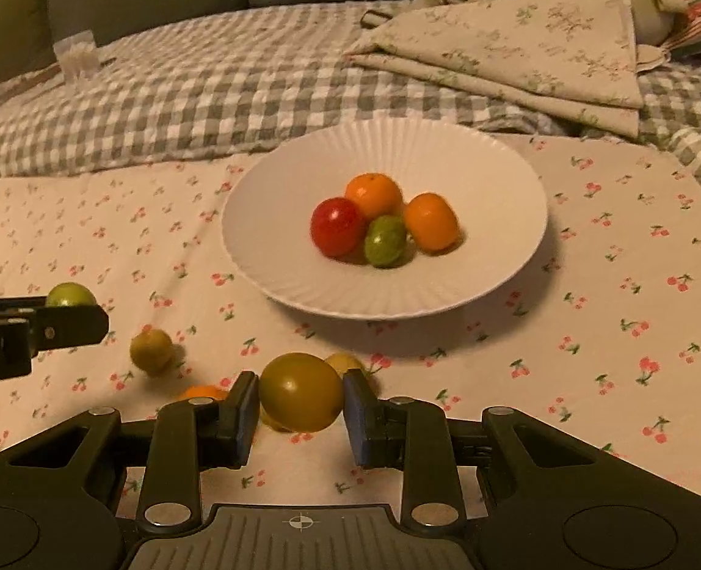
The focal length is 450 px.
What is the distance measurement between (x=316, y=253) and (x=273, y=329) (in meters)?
0.06

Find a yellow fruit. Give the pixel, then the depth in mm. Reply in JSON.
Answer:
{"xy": [151, 349], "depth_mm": 252}

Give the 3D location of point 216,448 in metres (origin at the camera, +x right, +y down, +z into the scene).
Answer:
(-0.028, 0.035, 0.091)

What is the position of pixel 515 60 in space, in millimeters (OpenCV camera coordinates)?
(178, -230, 413)

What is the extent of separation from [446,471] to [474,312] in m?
0.20

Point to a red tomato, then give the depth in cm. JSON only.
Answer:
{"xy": [337, 226], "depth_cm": 28.3}

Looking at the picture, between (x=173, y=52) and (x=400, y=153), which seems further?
(x=173, y=52)

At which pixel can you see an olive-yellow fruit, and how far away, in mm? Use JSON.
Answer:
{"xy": [300, 392], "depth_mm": 126}

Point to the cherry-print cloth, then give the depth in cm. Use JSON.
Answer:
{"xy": [637, 338], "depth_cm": 22.5}

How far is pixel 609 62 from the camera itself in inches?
14.82

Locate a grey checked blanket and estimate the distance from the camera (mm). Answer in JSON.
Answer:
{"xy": [192, 93], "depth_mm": 446}

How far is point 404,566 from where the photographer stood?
1.93 inches

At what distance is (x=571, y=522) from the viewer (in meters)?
0.05

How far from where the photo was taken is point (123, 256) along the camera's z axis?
348 mm

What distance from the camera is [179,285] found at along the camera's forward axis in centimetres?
31.4

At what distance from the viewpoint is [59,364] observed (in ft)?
0.89

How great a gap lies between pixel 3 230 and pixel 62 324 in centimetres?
40.2

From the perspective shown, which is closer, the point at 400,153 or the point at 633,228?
the point at 633,228

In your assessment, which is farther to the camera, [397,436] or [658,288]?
[658,288]

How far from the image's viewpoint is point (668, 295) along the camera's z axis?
232 millimetres

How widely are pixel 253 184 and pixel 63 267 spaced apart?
7.74 inches

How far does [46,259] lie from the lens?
36.6 cm

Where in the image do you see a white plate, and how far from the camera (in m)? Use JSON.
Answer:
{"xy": [485, 167], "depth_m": 0.318}
